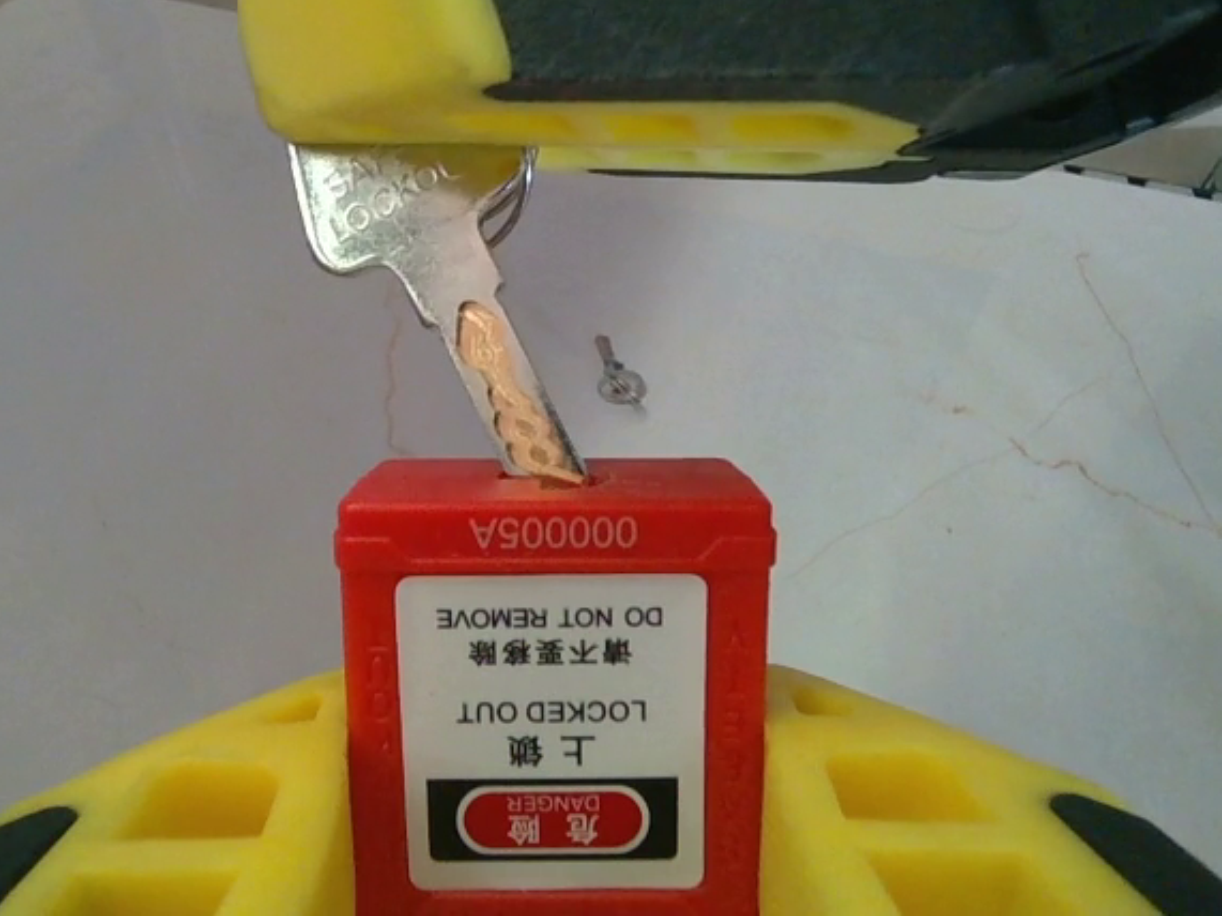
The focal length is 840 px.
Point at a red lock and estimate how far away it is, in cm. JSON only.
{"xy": [557, 643], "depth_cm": 7.1}
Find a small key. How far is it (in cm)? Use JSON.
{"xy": [401, 208], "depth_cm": 8.6}
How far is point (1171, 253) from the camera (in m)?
0.357
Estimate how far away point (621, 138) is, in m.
0.073
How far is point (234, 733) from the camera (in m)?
0.076
